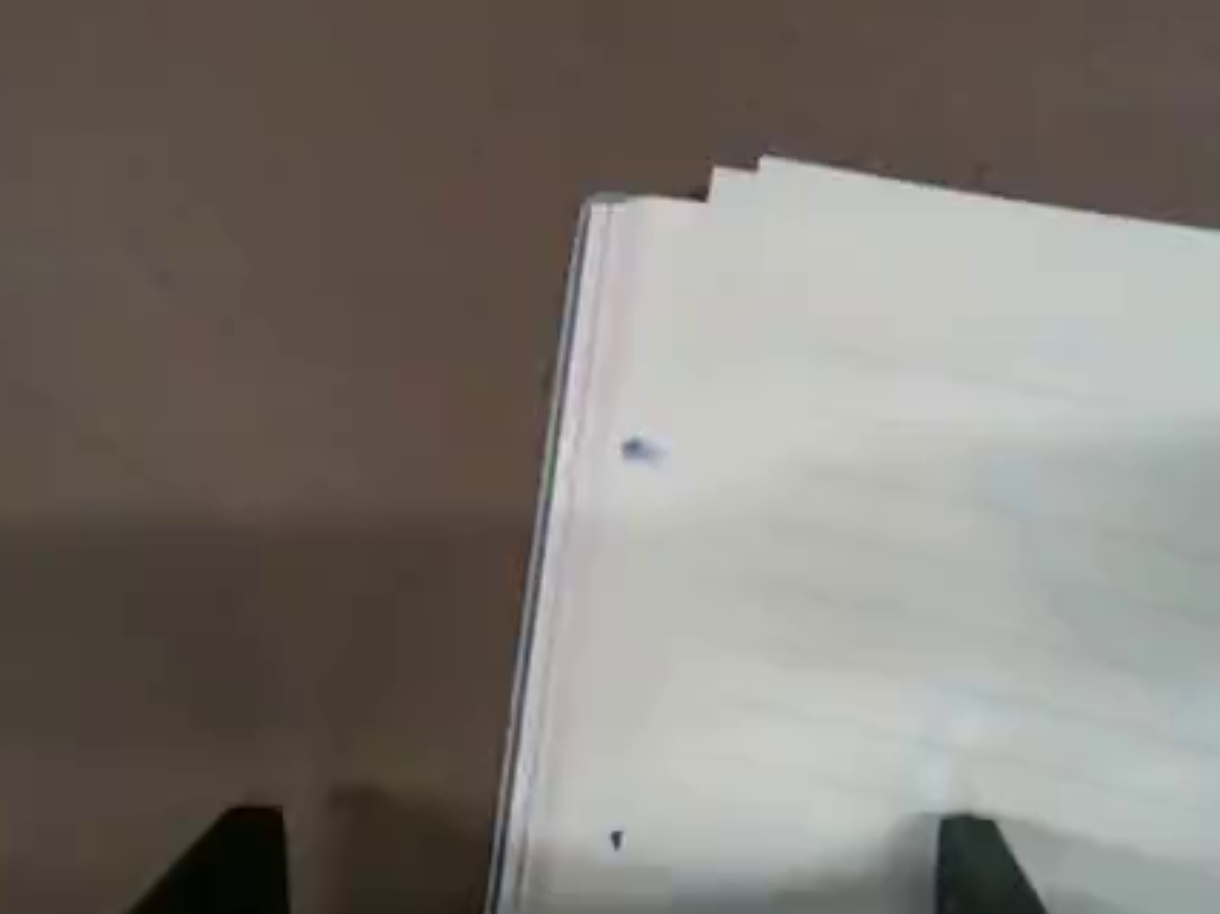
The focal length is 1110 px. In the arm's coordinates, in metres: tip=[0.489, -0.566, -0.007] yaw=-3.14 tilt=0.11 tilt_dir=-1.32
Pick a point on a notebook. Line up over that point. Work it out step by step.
Notebook: pixel (1158, 546)
Where the gripper would land: (617, 829)
Gap right in the picture ≈ 0.071 m
Gap up in the picture ≈ 0.041 m
Picture right, in the arm's axes = (cos(yaw), sin(yaw)) = (cos(-3.14), sin(-3.14)) = (-1.000, -0.002)
Picture up, in the arm's axes = (-sin(yaw), cos(yaw)) = (0.002, -1.000)
Move = gap right · picture right + gap up · picture up = 0.071 · (-1.000, -0.002) + 0.041 · (0.002, -1.000) = (-0.071, -0.041) m
Goal = tip + move = (0.489, -0.566) + (-0.071, -0.041) = (0.418, -0.607) m
Distance to move = √((-0.071)² + (-0.041)²) = 0.082 m
Lined up already (within 0.02 m)? 0.082 ≥ 0.02, so no
